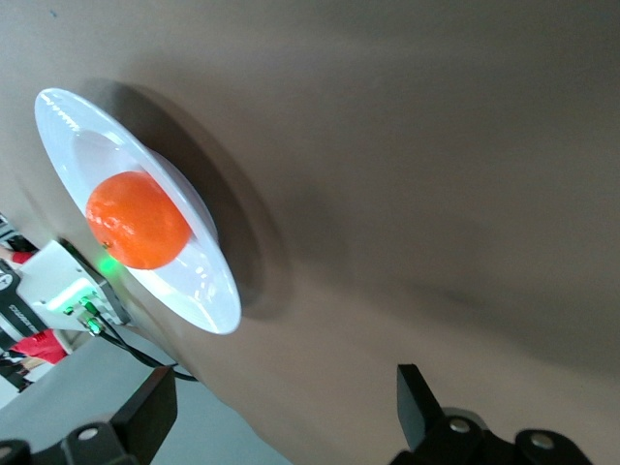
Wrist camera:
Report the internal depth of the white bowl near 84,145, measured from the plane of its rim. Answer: 2 cm
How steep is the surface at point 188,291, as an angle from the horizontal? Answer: 19 deg
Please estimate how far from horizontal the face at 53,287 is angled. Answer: 80 deg
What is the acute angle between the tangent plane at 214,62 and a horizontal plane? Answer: 0 deg
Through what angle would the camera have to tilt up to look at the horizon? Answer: 35 deg
